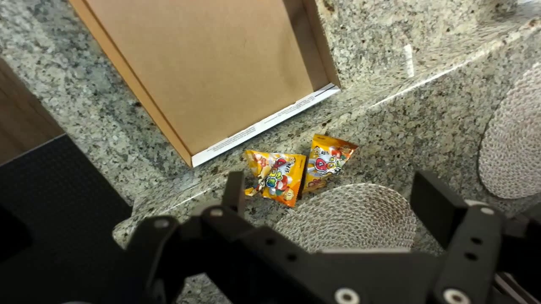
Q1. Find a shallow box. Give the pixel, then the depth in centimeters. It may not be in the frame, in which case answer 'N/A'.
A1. (203,68), 54.4 cm

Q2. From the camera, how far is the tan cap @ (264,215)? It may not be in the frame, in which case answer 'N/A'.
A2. N/A

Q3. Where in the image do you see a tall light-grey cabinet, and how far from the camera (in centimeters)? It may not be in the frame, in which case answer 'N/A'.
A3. N/A

